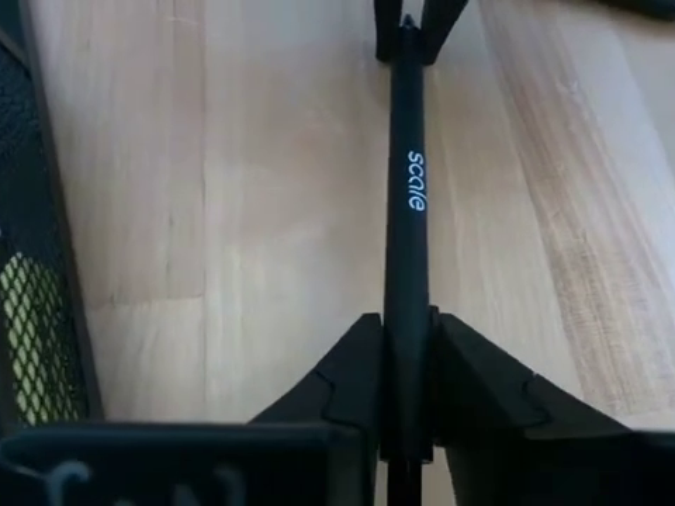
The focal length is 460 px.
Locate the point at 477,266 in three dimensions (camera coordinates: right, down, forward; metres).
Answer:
(0.039, 0.004, 0.125)

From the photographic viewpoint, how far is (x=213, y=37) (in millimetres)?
153

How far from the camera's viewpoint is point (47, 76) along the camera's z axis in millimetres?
147

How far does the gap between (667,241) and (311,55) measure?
0.407 feet

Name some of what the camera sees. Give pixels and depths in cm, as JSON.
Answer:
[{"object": "slim black pen", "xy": [402, 224], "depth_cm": 10.2}, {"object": "wooden worktop", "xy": [238, 211], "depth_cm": 13.1}]

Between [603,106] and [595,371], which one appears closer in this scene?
[595,371]

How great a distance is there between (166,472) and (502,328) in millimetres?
102

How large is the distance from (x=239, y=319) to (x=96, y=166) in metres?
0.064

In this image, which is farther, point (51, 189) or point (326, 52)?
point (326, 52)

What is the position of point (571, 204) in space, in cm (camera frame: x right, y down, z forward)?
(7.0, -1.4, 13.3)

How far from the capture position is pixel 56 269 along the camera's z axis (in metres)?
0.115

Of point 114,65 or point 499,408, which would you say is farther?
point 114,65

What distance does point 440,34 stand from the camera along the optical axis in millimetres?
131

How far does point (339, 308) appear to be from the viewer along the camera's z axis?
121mm

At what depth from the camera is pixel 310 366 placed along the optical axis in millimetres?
116

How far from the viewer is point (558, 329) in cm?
11.9

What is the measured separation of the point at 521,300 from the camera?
12.2 centimetres

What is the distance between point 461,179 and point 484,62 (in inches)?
1.83
